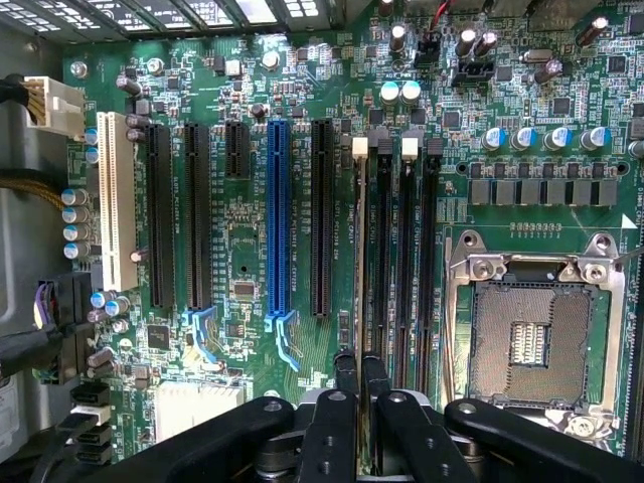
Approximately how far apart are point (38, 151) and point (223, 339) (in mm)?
133

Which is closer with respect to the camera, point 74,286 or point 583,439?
point 583,439

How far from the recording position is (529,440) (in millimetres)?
86

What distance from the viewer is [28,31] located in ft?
0.607

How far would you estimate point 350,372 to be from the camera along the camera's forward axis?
130mm

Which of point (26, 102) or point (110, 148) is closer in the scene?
point (26, 102)

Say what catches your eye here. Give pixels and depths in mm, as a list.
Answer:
- empty processor socket (528, 337): 179 mm
- ram (361, 253): 183 mm

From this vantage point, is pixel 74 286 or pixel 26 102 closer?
pixel 26 102

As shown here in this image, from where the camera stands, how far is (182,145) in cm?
19.6

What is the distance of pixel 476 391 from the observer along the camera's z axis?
18.3 cm

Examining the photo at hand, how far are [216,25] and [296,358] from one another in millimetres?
163

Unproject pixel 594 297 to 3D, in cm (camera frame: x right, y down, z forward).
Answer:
(11.9, 2.2, 17.1)

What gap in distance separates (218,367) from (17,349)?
0.088 meters

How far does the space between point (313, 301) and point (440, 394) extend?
75 millimetres

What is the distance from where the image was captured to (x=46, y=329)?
0.519 ft

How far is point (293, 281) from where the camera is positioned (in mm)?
194

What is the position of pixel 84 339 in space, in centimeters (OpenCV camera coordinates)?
(-12.3, 4.9, 20.4)

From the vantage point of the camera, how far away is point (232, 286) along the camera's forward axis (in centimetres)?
19.8
